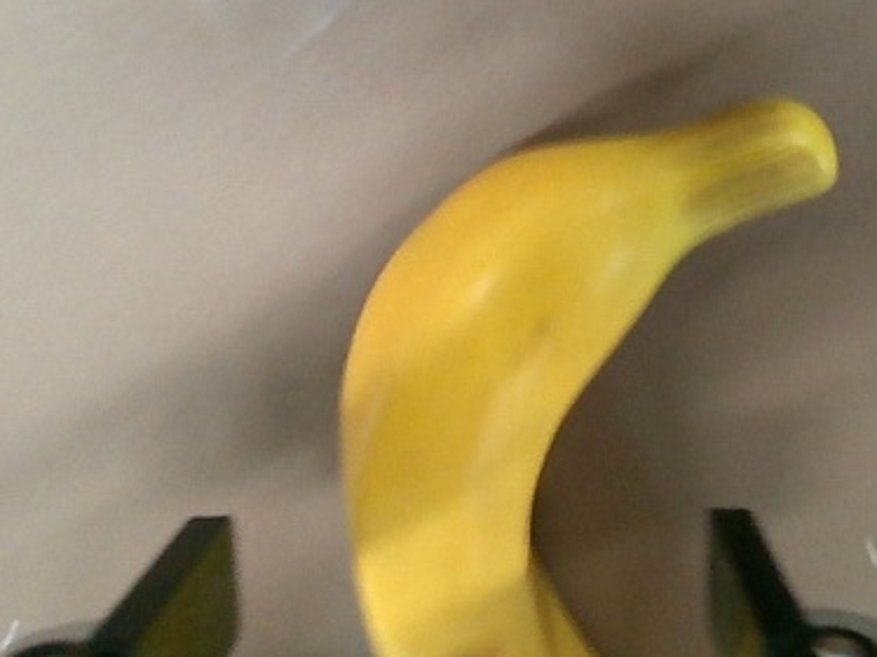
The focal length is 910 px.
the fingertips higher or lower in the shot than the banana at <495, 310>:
lower
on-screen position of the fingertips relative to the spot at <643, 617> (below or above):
above
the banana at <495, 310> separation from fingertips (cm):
5.4
